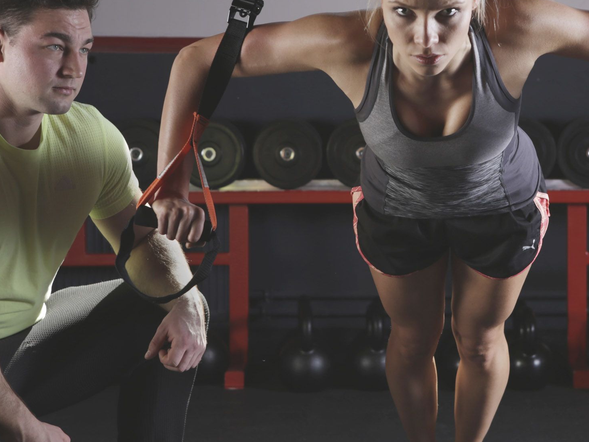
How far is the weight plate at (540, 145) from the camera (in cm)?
335.4
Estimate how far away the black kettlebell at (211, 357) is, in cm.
327.0
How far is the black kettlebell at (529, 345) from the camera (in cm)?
318.8
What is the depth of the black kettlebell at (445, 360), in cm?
320.7
